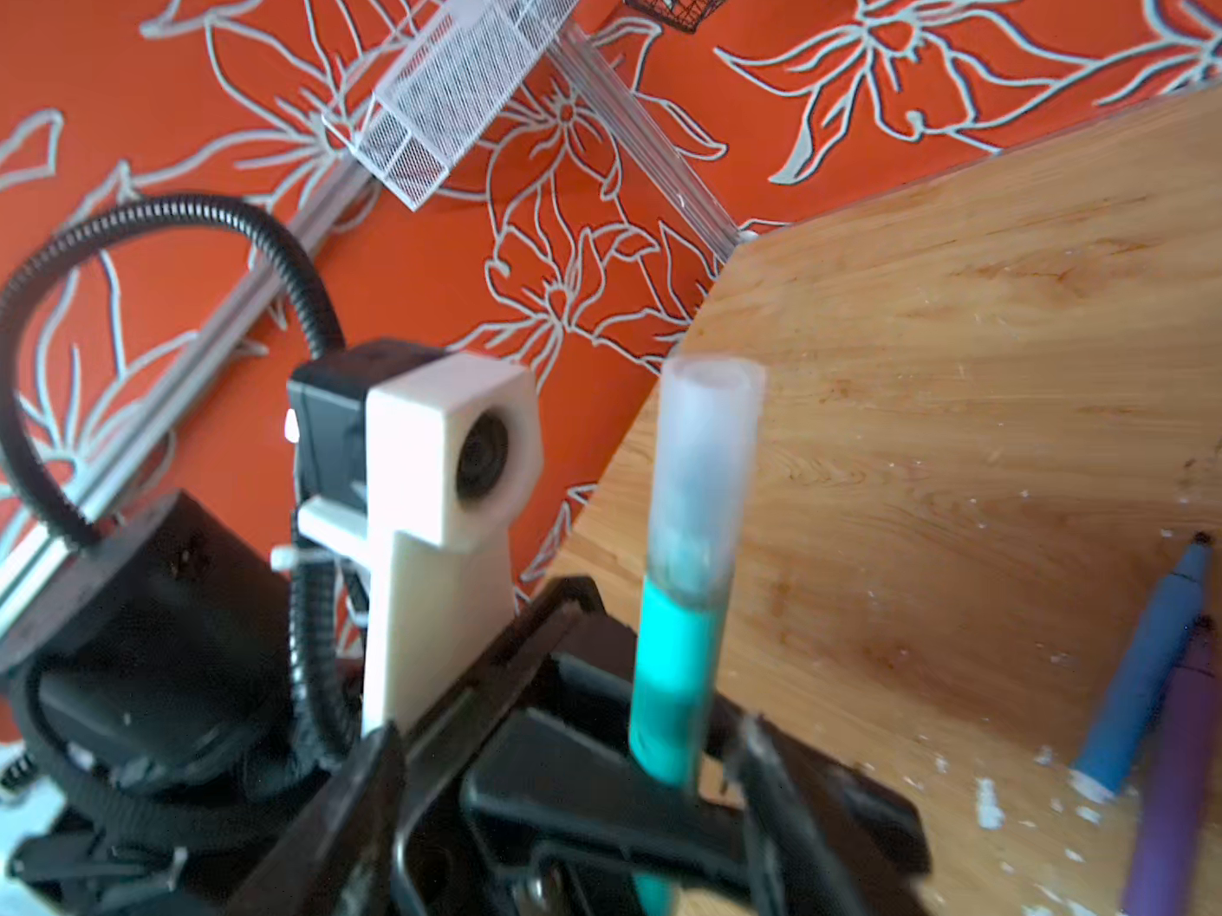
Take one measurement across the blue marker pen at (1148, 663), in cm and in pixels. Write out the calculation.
True size ≈ 12.2 cm
Opposite edges: (1087, 797), (1208, 536)
Size in pixels = √((1208 - 1087)² + (797 - 536)²) = 288 px
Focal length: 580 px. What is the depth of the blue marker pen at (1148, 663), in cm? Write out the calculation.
Distance from the camera = focal length × true size / size in pixels = 580 × 12.2 / 288 = 24.6 cm
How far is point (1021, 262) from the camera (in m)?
0.435
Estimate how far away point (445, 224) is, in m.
0.680
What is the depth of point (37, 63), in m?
0.513
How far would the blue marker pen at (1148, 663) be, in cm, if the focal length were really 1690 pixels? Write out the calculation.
Distance from the camera = focal length × true size / size in pixels = 1690 × 12.2 / 288 = 71.6 cm
